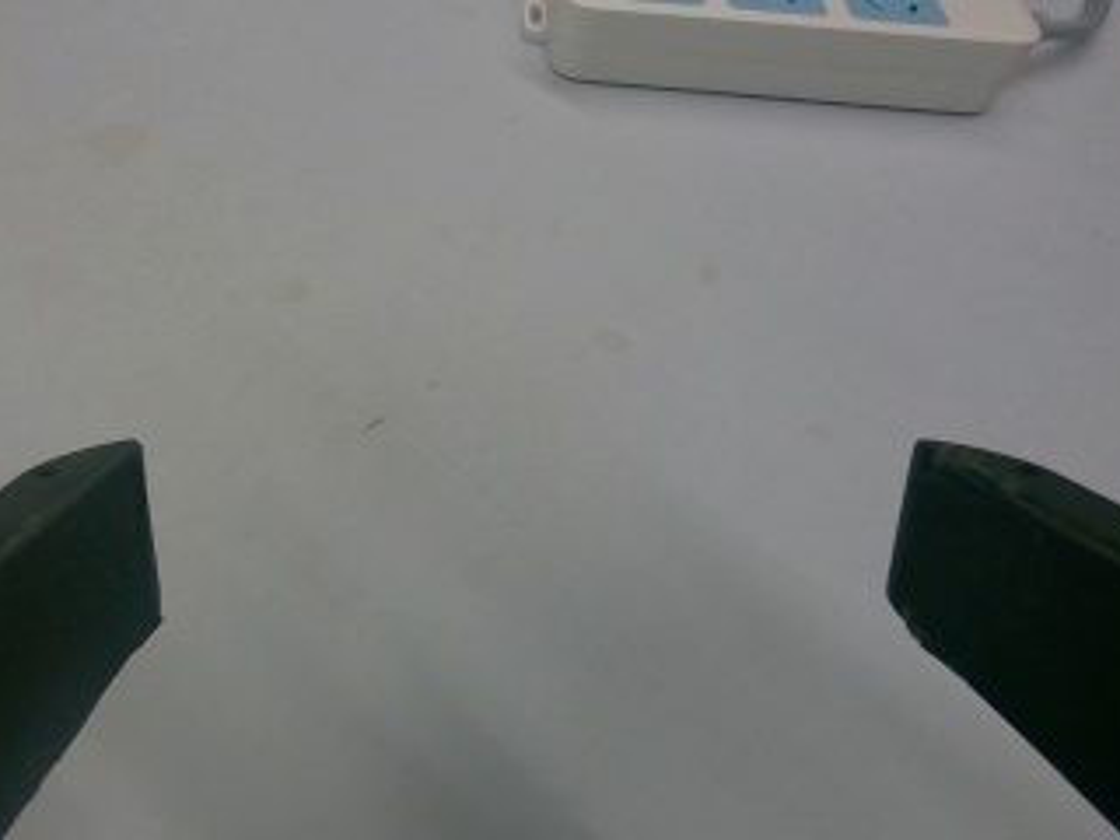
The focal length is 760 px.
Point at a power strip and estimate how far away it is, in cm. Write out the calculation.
Location: (778, 50)
Edge pixels: (547, 57), (1034, 57)
Size in the image = 1034 - 547 = 487 px
Actual size ~ 16.6 cm
Distance from the camera = focal length * actual size / size in the image = 760 * 16.6 / 487 = 25.9 cm
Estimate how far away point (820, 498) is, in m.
0.187
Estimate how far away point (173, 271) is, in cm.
21.5
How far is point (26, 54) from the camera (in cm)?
26.7
